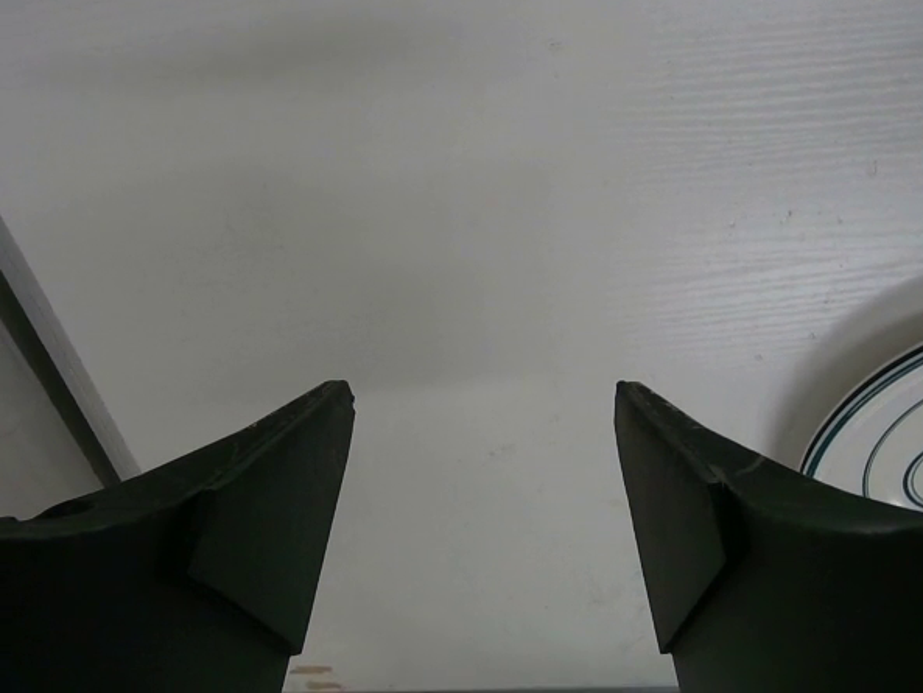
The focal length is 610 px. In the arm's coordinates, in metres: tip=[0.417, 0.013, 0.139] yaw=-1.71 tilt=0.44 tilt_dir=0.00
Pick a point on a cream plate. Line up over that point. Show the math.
Cream plate: at (911, 439)
Spot straight below the gripper: (507, 241)
Offset right in the image ≈ 0.190 m
Offset up in the image ≈ -0.094 m
Image right, in the arm's axes = (cos(yaw), sin(yaw)) = (cos(-1.71), sin(-1.71)) = (-0.139, -0.990)
Image up, in the arm's axes = (-sin(yaw), cos(yaw)) = (0.990, -0.139)
Move = offset right × image right + offset up × image up = 0.190 × (-0.139, -0.990) + (-0.094) × (0.990, -0.139) = (-0.119, -0.175) m
Goal = tip + move = (0.417, 0.013) + (-0.119, -0.175) = (0.298, -0.162) m
Distance to move = √((-0.119)² + (-0.175)²) = 0.212 m
Lined up already (within 0.02 m)? 0.212 ≥ 0.02, so no
